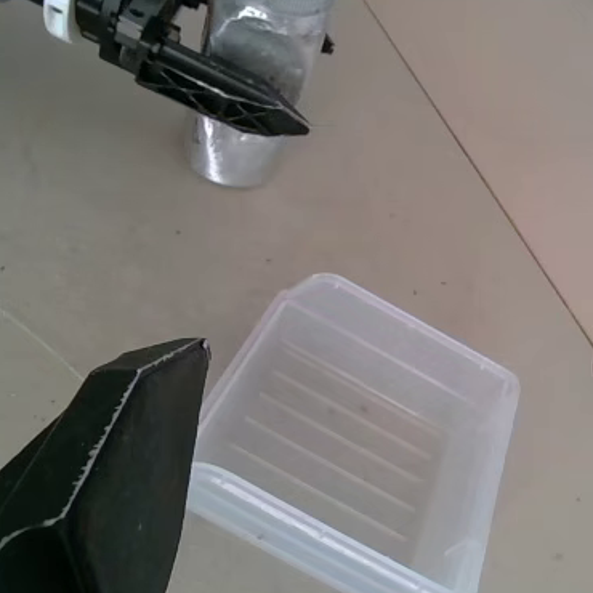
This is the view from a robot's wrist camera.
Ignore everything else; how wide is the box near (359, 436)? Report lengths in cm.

Best guess: 11.5 cm.

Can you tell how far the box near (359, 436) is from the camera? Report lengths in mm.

Maybe 280 mm.

